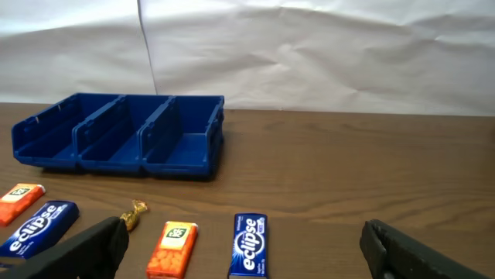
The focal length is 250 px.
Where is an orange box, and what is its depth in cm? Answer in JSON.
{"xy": [167, 264], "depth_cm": 25.2}
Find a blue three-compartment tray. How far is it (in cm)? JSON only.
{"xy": [107, 132], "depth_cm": 43.1}
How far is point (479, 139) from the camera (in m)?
0.495
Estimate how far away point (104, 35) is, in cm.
56.3
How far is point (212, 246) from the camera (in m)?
0.289
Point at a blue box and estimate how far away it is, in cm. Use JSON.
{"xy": [248, 267], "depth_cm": 24.1}
